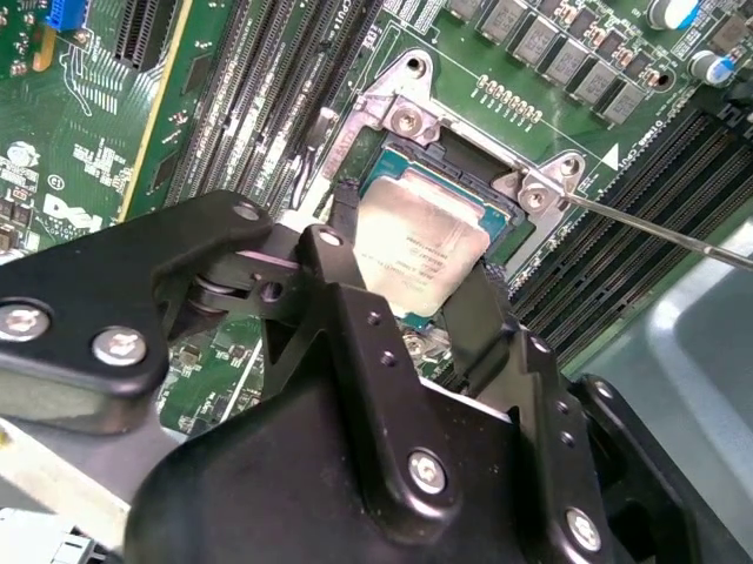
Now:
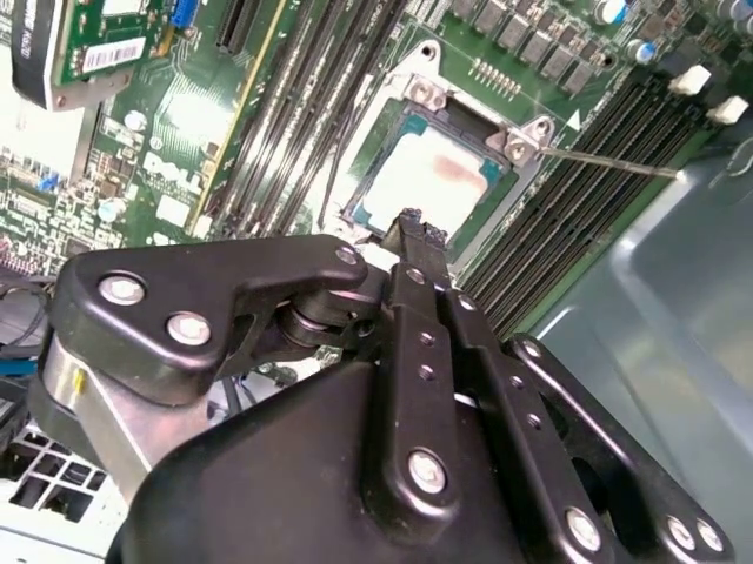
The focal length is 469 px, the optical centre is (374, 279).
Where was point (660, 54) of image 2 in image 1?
[735, 71]
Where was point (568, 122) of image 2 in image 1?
[604, 160]
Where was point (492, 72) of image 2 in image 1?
[503, 93]
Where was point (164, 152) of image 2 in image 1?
[68, 193]
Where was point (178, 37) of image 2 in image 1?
[67, 42]
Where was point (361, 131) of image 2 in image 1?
[327, 169]
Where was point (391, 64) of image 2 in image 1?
[365, 81]
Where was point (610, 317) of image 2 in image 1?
[649, 410]
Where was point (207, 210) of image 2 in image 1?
hidden
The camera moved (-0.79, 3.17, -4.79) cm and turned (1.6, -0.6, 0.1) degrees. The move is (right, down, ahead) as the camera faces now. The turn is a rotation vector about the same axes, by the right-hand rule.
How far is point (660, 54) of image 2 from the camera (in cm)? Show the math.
Same point in image 1: (735, 71)
Lens distortion: small
With the camera's turn undone = (735, 71) rotated by (-1.6, 0.6, -0.1) degrees = (738, 84)
Shift in x = 738 − 660 = 78 px
Pixels from centre = 738 − 374 = 364 px
Depth = (focal length × move right − pixels from centre × move ahead) / shift = (469 × (-0.79) − 364 × (-4.79)) / 78 = (-370.51 − (-1743.56)) / 78 = 1373.05 / 78 = 17.6 cm
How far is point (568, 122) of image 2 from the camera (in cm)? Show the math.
Same point in image 1: (604, 160)
Lens distortion: small
With the camera's turn undone = (604, 160) rotated by (-1.6, 0.6, -0.1) degrees = (608, 173)
Shift in y = 173 − 122 = 51 px
Pixels from centre = 173 − 279 = -106 px
Depth = (focal length × move down − pixels from centre × move ahead) / shift = (469 × 3.17 − (-106) × (-4.79)) / 51 = (1486.73 − 507.74) / 51 = 978.99 / 51 = 19.2 cm
